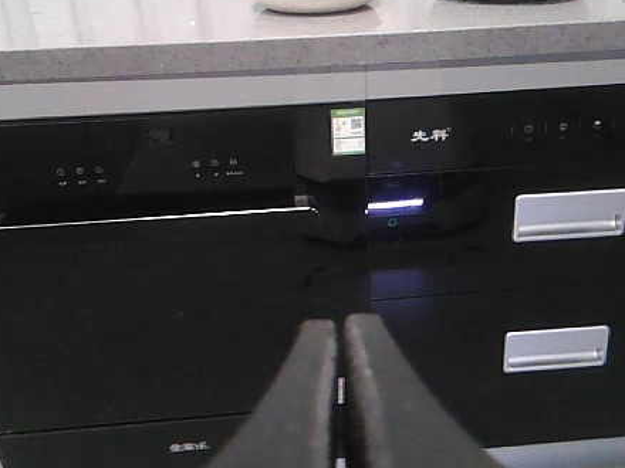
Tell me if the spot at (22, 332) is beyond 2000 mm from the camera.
No
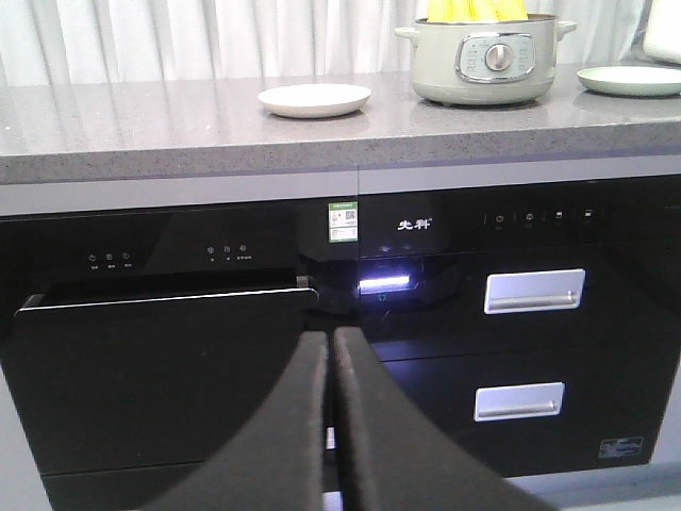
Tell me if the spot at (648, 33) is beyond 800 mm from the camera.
Yes
